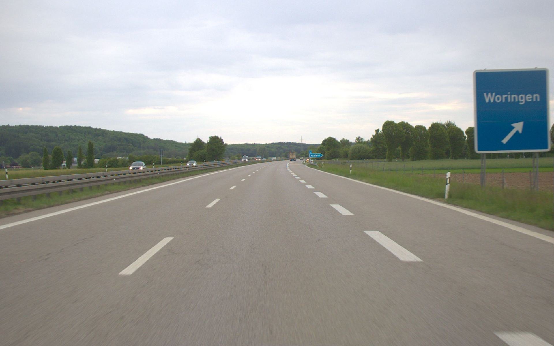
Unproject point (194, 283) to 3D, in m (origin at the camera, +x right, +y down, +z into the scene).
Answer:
(-0.99, 1.38, 12.04)

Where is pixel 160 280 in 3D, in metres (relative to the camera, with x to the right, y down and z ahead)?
(-1.43, 1.38, 12.42)

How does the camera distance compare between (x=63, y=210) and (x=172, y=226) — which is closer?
(x=172, y=226)

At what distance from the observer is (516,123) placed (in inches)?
1455

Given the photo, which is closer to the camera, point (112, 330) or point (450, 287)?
point (112, 330)

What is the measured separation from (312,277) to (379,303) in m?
2.31

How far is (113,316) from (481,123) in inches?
1225

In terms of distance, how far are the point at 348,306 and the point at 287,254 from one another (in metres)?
5.38

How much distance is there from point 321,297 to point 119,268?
381 centimetres

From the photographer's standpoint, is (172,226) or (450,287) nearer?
(450,287)

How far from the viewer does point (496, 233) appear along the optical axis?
2007 cm

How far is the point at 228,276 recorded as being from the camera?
12.8 meters

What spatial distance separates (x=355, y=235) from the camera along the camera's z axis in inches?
773

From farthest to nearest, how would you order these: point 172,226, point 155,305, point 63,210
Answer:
point 63,210 → point 172,226 → point 155,305

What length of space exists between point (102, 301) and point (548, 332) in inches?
182

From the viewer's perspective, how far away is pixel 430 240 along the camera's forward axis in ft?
60.6

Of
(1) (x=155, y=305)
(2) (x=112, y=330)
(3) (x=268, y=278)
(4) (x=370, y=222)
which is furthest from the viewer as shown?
(4) (x=370, y=222)

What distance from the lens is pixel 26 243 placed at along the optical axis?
1766cm

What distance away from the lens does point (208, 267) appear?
13905 millimetres

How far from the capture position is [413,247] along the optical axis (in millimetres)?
16962

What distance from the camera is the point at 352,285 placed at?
1194 centimetres

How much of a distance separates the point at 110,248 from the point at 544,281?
24.4 feet

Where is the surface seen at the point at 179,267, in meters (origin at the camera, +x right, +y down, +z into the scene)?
(-1.34, 1.36, 13.77)
